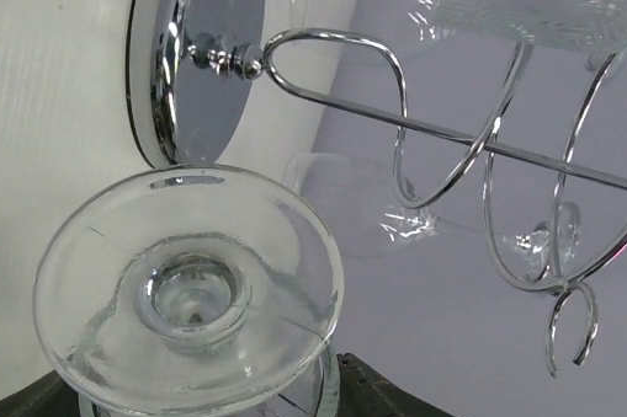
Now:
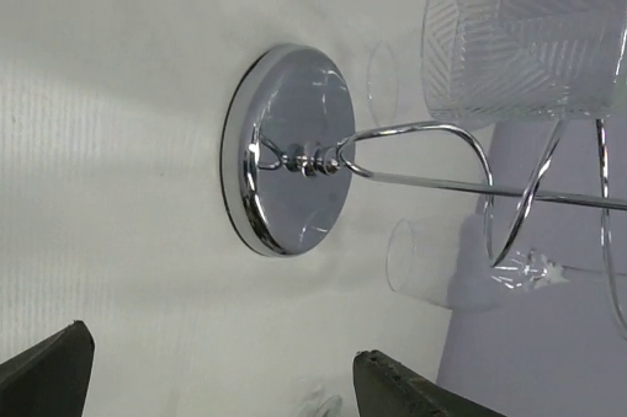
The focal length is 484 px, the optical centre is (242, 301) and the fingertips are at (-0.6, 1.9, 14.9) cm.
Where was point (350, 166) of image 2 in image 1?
[273, 74]
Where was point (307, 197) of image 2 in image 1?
[208, 107]
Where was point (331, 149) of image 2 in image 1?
[253, 47]
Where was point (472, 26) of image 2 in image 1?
out of view
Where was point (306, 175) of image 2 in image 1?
[219, 74]
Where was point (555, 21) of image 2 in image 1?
out of view
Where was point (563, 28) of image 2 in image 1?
out of view
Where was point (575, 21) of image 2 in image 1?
out of view
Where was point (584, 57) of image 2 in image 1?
out of view
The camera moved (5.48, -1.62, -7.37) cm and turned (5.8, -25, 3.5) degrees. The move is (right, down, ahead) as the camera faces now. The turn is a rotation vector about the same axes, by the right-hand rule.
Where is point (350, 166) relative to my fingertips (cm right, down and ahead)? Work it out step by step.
In image 1: (273, 74)
Lens distortion: small
Without the rotation = (273, 74) rotated by (-5.8, 25, -3.5) degrees = (485, 99)
Disparity in x = 485 - 350 = 135 px
Pixels from centre = 485 - 242 = 243 px
Depth = (focal length × move right - pixels from centre × move ahead) / disparity = (484 × 5.48 - 243 × (-7.37)) / 135 = (2652.32 - (-1790.91)) / 135 = 4443.23 / 135 = 32.9 cm
Right of the camera = (x - centre x) × depth / focal length = (350 - 242) × 32.9 / 484 = 7.3 cm
Down from the camera = (y - centre y) × depth / focal length = (166 - 301) × 32.9 / 484 = -9.2 cm
From the fingertips = (right, down, depth) - fingertips = (7.3, -9.2, 32.9) - (-0.6, 1.9, 14.9) = (7.9, -11.1, 18.0) cm
Between the fingers? no
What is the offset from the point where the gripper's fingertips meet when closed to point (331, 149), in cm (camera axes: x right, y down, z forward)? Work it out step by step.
In image 1: (253, 47)
Lens distortion: small
Without the rotation = (253, 47) rotated by (-5.8, 25, -3.5) degrees = (459, 78)
Disparity in x = 459 - 331 = 128 px
Pixels from centre = 459 - 242 = 217 px
Depth = (focal length × move right - pixels from centre × move ahead) / disparity = (484 × 5.48 - 217 × (-7.37)) / 128 = (2652.32 - (-1599.29)) / 128 = 4251.61 / 128 = 33.2 cm
Right of the camera = (x - centre x) × depth / focal length = (331 - 242) × 33.2 / 484 = 6.1 cm
Down from the camera = (y - centre y) × depth / focal length = (149 - 301) × 33.2 / 484 = -10.4 cm
From the fingertips = (right, down, depth) - fingertips = (6.1, -10.4, 33.2) - (-0.6, 1.9, 14.9) = (6.7, -12.3, 18.3) cm
Between the fingers? no
